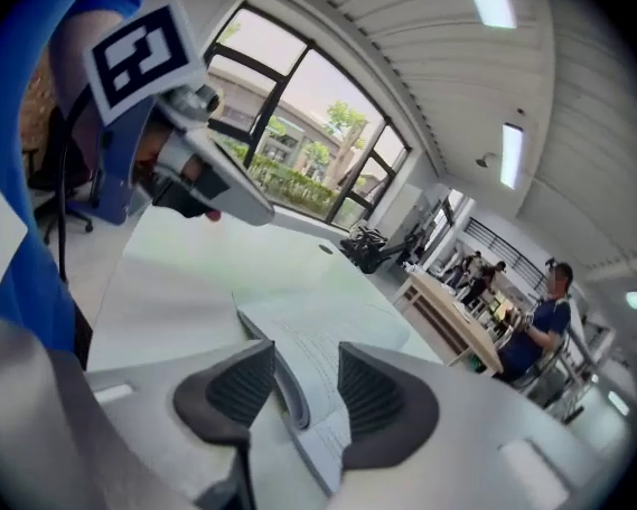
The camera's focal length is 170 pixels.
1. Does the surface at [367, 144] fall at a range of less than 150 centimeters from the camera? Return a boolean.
false
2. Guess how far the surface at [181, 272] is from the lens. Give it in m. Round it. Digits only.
0.20
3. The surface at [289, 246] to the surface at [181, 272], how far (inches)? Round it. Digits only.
11
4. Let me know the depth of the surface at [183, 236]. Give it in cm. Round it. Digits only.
26
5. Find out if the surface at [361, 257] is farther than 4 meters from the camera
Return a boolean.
false
